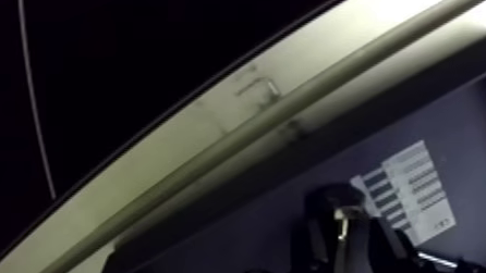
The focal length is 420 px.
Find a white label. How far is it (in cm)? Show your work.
Pixel: (415, 188)
Edges: (379, 216), (441, 180)
Apparent size = √((441 - 379)² + (216 - 180)²) = 72 px
Real size ≈ 3.2 cm
Distance from the camera = focal length · real size / apparent size = 420 · 3.2 / 72 = 18.7 cm
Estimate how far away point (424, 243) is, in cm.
19.2
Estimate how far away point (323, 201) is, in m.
0.173
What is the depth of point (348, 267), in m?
0.188
